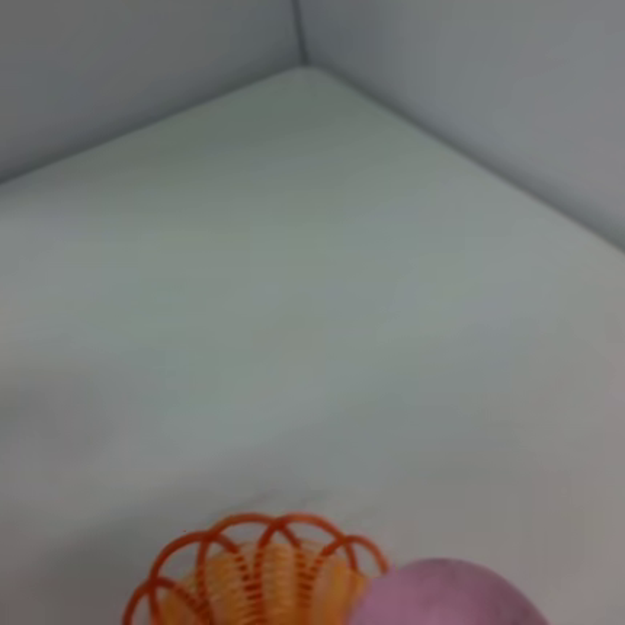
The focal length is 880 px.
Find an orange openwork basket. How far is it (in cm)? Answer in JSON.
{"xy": [279, 577], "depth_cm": 36.6}
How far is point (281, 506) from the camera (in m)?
0.427
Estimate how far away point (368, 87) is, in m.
0.725
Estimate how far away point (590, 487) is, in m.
0.403
